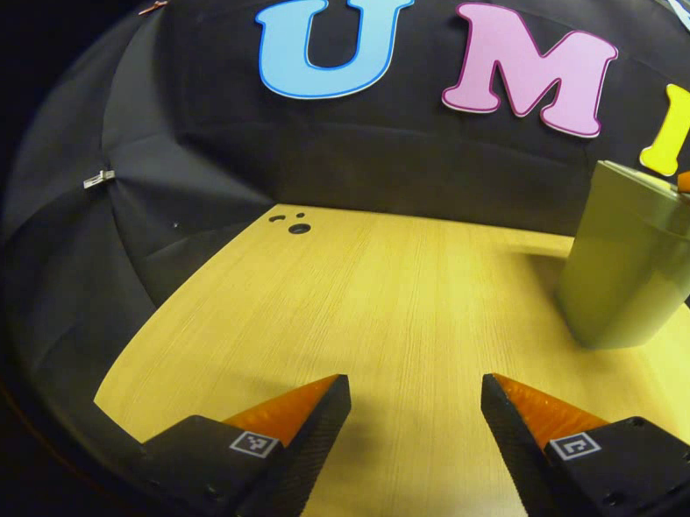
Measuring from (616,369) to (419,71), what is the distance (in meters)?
0.696

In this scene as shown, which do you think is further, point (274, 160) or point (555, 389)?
point (274, 160)

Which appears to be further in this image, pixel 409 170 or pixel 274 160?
pixel 274 160

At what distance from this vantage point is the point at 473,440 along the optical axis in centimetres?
21.9

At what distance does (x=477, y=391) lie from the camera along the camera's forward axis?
278mm

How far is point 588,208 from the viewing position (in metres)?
0.304

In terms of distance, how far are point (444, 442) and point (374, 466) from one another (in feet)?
0.264

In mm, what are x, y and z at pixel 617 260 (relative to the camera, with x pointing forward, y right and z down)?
(223, 330, 4)

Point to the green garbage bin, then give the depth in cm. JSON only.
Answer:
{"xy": [628, 270], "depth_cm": 20.3}

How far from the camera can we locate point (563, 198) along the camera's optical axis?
489 millimetres

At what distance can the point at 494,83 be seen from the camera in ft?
1.258

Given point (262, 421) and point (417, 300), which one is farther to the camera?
point (417, 300)

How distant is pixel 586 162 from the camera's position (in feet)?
1.325

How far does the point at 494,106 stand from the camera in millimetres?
416

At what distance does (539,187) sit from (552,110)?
20.8 cm

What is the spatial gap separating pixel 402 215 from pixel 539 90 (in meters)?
0.468

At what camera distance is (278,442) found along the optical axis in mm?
80

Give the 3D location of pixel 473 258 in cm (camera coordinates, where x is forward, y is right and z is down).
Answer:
(53.9, 26.4, 0.1)
